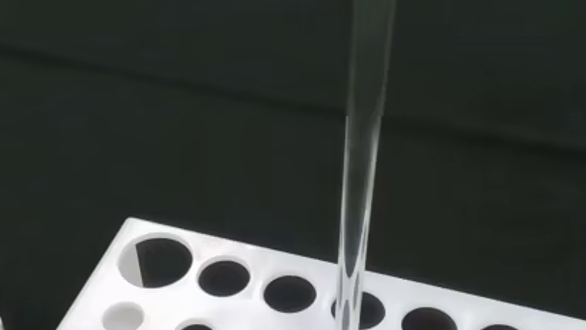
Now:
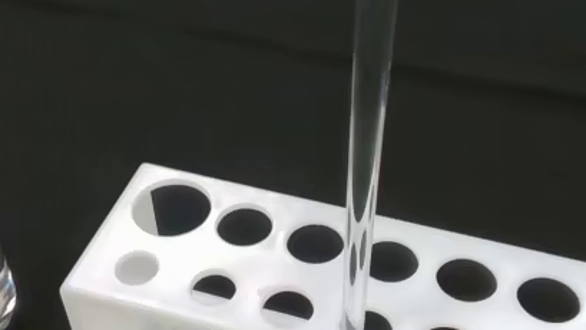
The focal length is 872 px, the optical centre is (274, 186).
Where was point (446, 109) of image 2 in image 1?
[414, 159]
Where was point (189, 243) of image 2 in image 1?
[172, 294]
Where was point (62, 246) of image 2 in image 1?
[49, 293]
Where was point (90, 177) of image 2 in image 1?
[77, 226]
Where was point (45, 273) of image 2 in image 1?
[32, 318]
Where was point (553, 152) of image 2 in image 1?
[515, 201]
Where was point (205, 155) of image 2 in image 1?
[186, 204]
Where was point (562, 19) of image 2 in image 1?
[523, 73]
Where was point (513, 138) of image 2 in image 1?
[477, 187]
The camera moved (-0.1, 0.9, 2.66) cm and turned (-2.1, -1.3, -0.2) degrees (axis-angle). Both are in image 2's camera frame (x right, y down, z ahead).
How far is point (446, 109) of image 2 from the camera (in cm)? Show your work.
In image 1: (414, 159)
Lens distortion: small
Without the rotation = (414, 159) rotated by (2.1, 1.3, 0.2) degrees = (435, 127)
Disparity in y = 127 - 109 = 18 px
Pixels from centre = 127 - 186 = -59 px
Depth = (focal length * move down - pixels from centre * move ahead) / disparity = (872 * 0.9 - (-59) * 2.66) / 18 = (784.8 - (-156.94)) / 18 = 941.74 / 18 = 52.3 cm
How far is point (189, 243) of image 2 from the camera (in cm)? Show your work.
In image 1: (172, 294)
Lens distortion: small
Without the rotation = (172, 294) rotated by (2.1, 1.3, 0.2) degrees = (192, 261)
Disparity in y = 261 - 243 = 18 px
Pixels from centre = 261 - 186 = 75 px
Depth = (focal length * move down - pixels from centre * move ahead) / disparity = (872 * 0.9 - 75 * 2.66) / 18 = (784.8 - 199.5) / 18 = 585.3 / 18 = 32.5 cm
